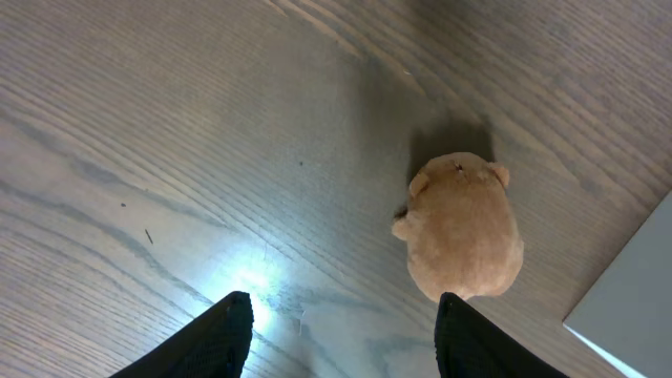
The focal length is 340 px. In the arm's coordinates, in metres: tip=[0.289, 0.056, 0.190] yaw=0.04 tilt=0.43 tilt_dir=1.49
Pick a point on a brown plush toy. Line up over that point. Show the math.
Brown plush toy: at (456, 227)
Going straight down, the gripper lands at: (324, 222)
Offset right in the image ≈ 0.083 m
Offset up in the image ≈ 0.007 m
Image right, in the arm's axes = (cos(yaw), sin(yaw)) = (cos(0.04), sin(0.04)) = (0.999, 0.040)
Image up, in the arm's axes = (-sin(yaw), cos(yaw)) = (-0.040, 0.999)
Move = offset right · image right + offset up · image up = 0.083 · (0.999, 0.040) + 0.007 · (-0.040, 0.999) = (0.083, 0.010) m
Goal = tip + move = (0.289, 0.056) + (0.083, 0.010) = (0.372, 0.066) m
Length of the move = √(0.083² + 0.010²) = 0.084 m
Lined up to begin with (within 0.02 m)? 0.084 ≥ 0.02, so no
